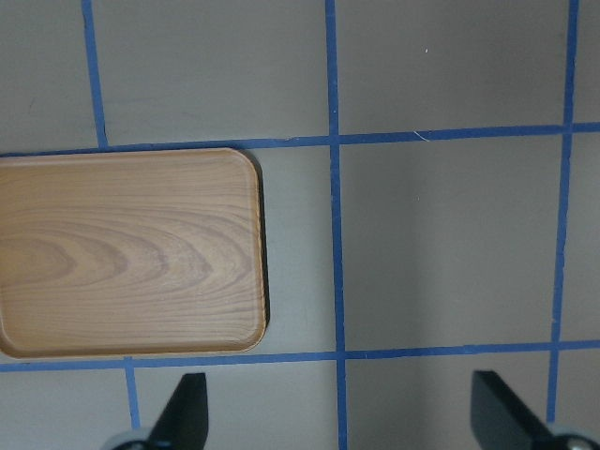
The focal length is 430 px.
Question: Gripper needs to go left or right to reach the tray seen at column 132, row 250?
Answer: left

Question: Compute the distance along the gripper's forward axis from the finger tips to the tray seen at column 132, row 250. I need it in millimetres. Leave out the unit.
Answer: 315

